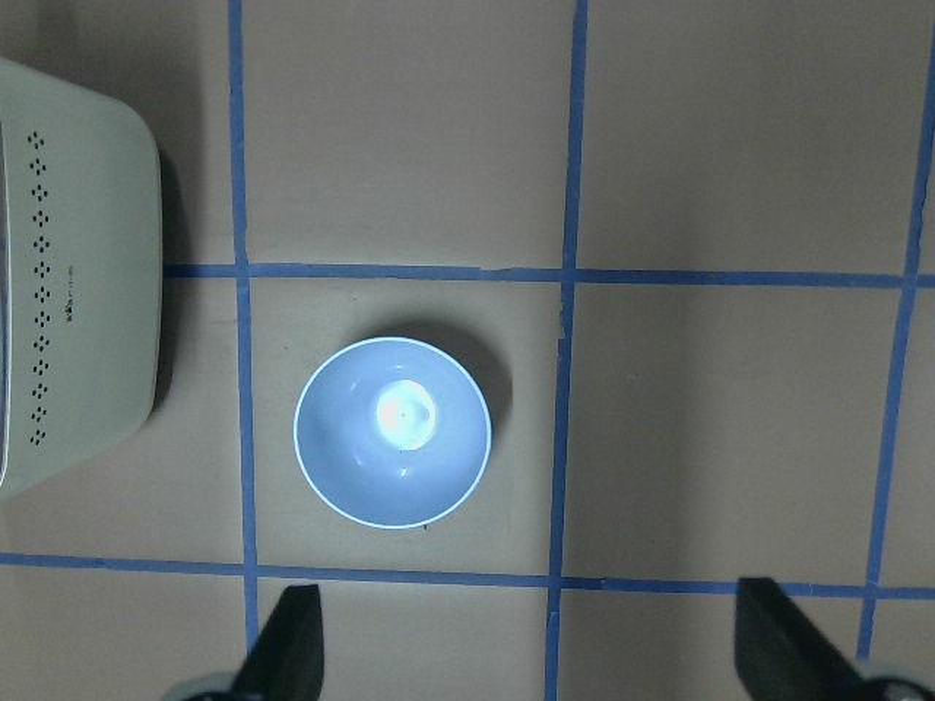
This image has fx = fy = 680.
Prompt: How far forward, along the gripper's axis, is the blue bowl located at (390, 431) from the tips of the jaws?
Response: 328 mm

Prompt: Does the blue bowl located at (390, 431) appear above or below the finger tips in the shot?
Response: above

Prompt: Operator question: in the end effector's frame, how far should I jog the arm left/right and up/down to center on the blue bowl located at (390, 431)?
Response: 73 mm to the left, 37 mm down

